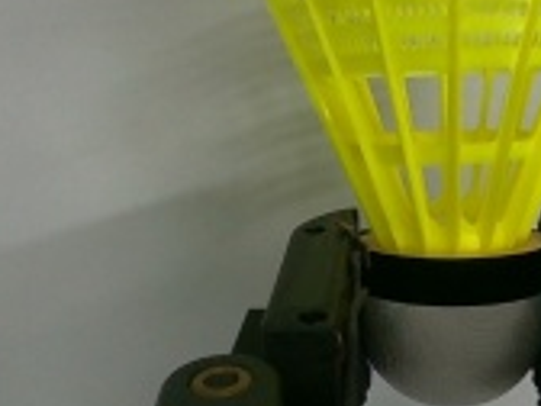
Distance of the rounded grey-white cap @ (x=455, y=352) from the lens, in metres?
The camera is 0.078m from the rounded grey-white cap @ (x=455, y=352).
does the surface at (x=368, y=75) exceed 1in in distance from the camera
yes
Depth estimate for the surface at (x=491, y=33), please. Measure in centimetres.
6.3cm.
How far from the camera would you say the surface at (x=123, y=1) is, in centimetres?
Estimated at 13.3cm.
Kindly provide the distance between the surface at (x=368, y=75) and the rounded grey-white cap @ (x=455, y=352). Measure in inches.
It's about 1.3in.
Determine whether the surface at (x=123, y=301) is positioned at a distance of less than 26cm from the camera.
yes
